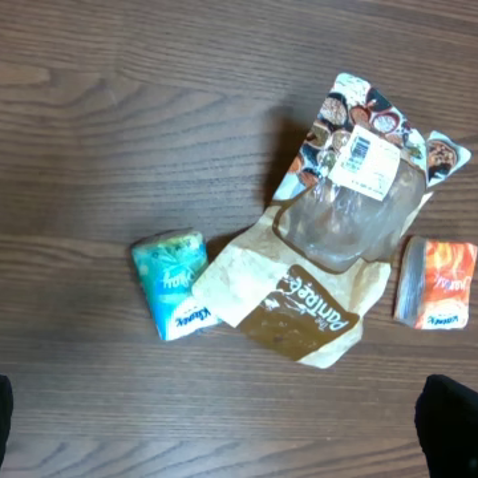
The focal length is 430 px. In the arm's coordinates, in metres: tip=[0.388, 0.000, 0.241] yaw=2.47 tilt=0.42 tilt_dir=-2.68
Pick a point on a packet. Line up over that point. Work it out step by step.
Packet: pixel (169, 254)
Spot straight below the gripper: (152, 265)
Error right in the picture ~ 0.012 m
Error up in the picture ~ 0.007 m
Picture right, in the arm's axes = (cos(yaw), sin(yaw)) = (cos(2.47), sin(2.47)) = (-0.783, 0.622)
Picture up, in the arm's axes = (-sin(yaw), cos(yaw)) = (-0.622, -0.783)
Move = error right * picture right + error up * picture up = 0.012 * (-0.783, 0.622) + 0.007 * (-0.622, -0.783) = (-0.014, 0.002) m
Goal = tip + move = (0.388, 0.000) + (-0.014, 0.002) = (0.374, 0.002) m
Length of the move = sqrt((-0.014)**2 + 0.002**2) = 0.014 m
Lined up before the move (within 0.02 m)? 0.014 < 0.02, so yes
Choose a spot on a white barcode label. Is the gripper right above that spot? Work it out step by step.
White barcode label: pixel (363, 171)
Spot straight below the gripper: (152, 265)
Error right in the picture ~ 0.141 m
Error up in the picture ~ 0.066 m
Picture right, in the arm's axes = (cos(yaw), sin(yaw)) = (cos(2.47), sin(2.47)) = (-0.783, 0.622)
Picture up, in the arm's axes = (-sin(yaw), cos(yaw)) = (-0.622, -0.783)
Move = error right * picture right + error up * picture up = 0.141 * (-0.783, 0.622) + 0.066 * (-0.622, -0.783) = (-0.151, 0.036) m
Goal = tip + move = (0.388, 0.000) + (-0.151, 0.036) = (0.237, 0.036) m
Length of the move = sqrt((-0.151)**2 + 0.036**2) = 0.155 m
Lined up (within 0.02 m)? 0.155 >= 0.02, so no
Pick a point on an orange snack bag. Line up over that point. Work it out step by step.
Orange snack bag: pixel (437, 271)
Spot straight below the gripper: (152, 265)
Error right in the picture ~ 0.230 m
Error up in the picture ~ -0.009 m
Picture right, in the arm's axes = (cos(yaw), sin(yaw)) = (cos(2.47), sin(2.47)) = (-0.783, 0.622)
Picture up, in the arm's axes = (-sin(yaw), cos(yaw)) = (-0.622, -0.783)
Move = error right * picture right + error up * picture up = 0.230 * (-0.783, 0.622) + (-0.009) * (-0.622, -0.783) = (-0.174, 0.150) m
Goal = tip + move = (0.388, 0.000) + (-0.174, 0.150) = (0.214, 0.150) m
Length of the move = sqrt((-0.174)**2 + 0.150**2) = 0.230 m
Lined up before the move (within 0.02 m)? 0.230 >= 0.02, so no
